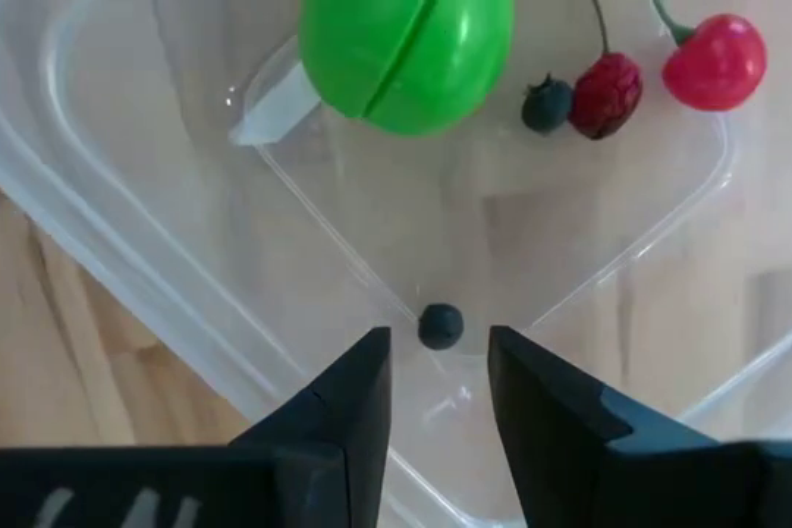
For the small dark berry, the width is 1.5 cm.
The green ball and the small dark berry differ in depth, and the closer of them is the green ball.
